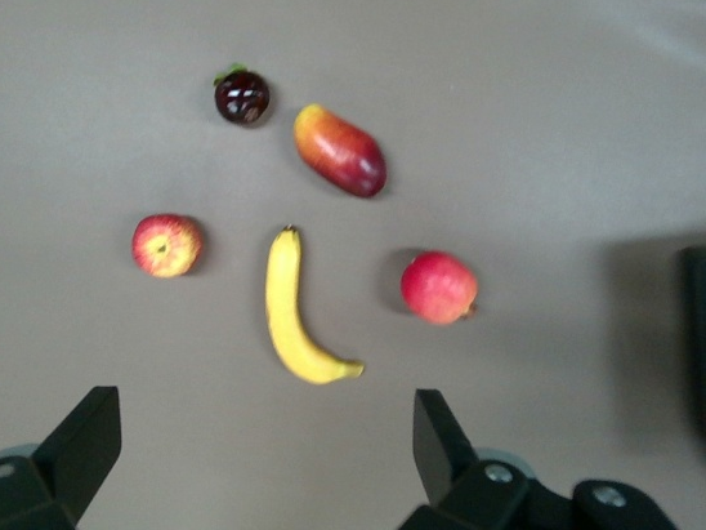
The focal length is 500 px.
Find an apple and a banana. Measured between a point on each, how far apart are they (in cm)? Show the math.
Apple: at (166, 245), depth ≈ 53.5 cm
Banana: at (300, 355), depth ≈ 56.5 cm
Difference in the image plane ≈ 19.1 cm
Depth difference = 56.5 − 53.5 = 3.0 cm
Straight-line distance = √(difference in the image plane² + depth difference²) = √(19.1² + 3.0²) = 19.3 cm
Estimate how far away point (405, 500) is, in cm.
60.6
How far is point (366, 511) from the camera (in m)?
0.610
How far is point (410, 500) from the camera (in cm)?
60.5
